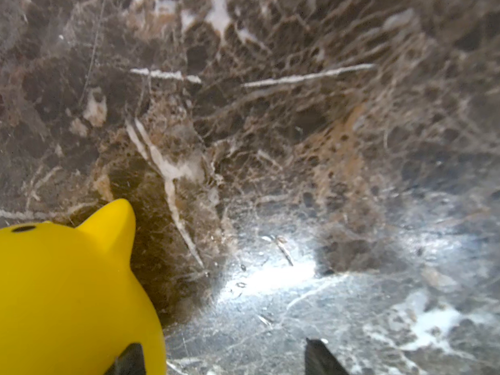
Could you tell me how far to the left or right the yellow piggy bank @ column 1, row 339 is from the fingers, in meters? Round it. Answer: left 0.06
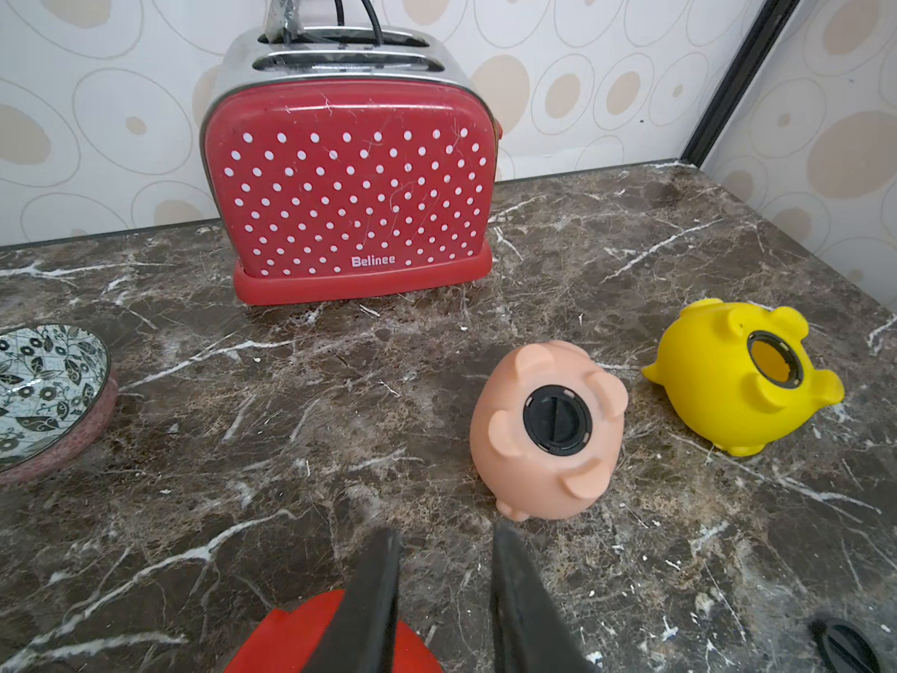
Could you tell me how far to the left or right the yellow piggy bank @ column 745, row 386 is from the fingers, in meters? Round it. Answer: right 0.22
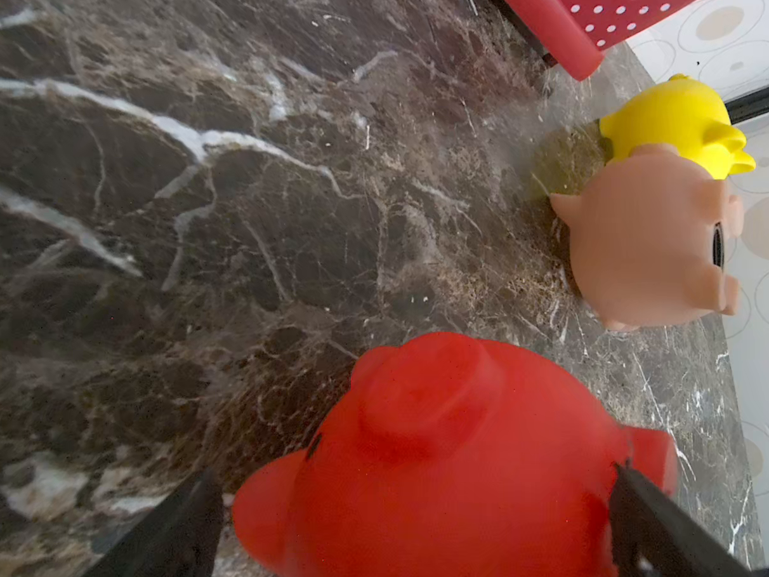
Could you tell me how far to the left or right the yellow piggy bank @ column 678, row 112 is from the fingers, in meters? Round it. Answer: right 0.24
